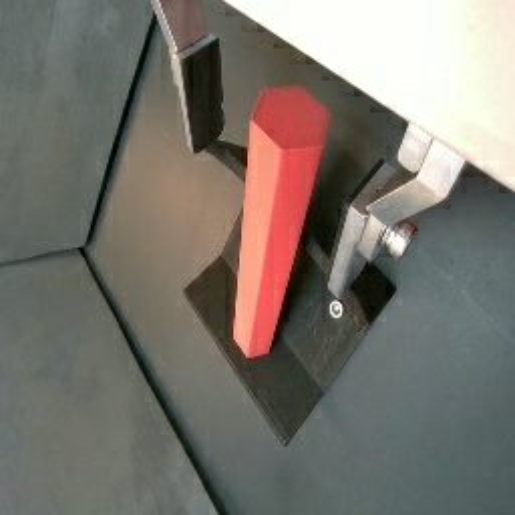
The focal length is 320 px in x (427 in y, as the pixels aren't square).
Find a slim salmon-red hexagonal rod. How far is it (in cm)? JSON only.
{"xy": [288, 127], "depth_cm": 11.9}
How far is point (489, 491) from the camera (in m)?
0.183
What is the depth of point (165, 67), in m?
0.302
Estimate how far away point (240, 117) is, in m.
0.260
